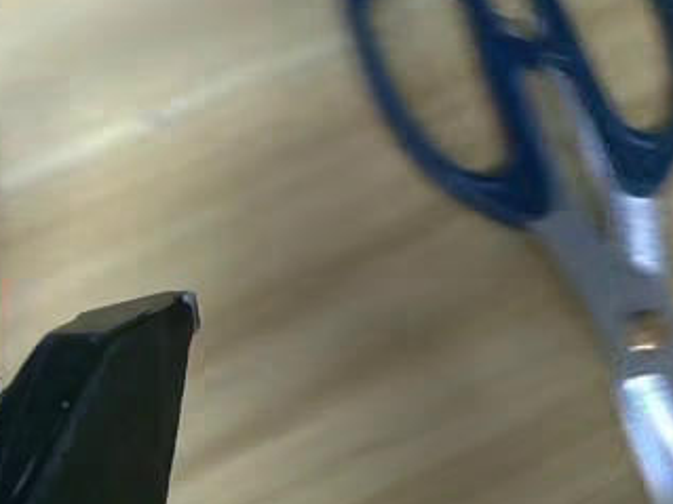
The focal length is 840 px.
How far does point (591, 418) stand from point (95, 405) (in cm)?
12.6

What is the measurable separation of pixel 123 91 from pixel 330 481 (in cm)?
10.6

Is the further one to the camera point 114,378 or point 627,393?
point 627,393

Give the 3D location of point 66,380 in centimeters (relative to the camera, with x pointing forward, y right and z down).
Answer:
(7.6, -2.4, 1.1)

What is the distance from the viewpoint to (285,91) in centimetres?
20.5

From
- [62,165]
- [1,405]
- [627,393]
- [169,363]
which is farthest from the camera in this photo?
[62,165]

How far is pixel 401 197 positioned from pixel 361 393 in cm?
4.7

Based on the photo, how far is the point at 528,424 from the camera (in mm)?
175

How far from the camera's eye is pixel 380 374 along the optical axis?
7.11 inches

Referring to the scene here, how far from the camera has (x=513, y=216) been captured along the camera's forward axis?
0.613 ft

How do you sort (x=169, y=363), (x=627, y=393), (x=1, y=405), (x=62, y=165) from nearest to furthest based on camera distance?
1. (x=1, y=405)
2. (x=169, y=363)
3. (x=627, y=393)
4. (x=62, y=165)

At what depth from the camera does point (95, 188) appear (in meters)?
0.199

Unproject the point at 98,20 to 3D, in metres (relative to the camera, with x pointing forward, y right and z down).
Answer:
(0.214, -0.060, -0.058)

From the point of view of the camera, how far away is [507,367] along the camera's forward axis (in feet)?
0.588

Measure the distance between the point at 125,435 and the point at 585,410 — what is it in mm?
120

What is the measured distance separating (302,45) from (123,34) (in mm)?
45

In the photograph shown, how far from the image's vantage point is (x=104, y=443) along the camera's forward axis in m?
0.077

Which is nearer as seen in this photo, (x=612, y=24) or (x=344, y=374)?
(x=344, y=374)

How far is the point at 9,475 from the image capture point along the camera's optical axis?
0.221 feet

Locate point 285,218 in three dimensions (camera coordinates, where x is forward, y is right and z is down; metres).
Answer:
(0.194, -0.011, -0.008)

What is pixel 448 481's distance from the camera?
0.173 meters

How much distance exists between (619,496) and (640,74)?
102mm

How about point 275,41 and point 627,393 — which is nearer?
point 627,393
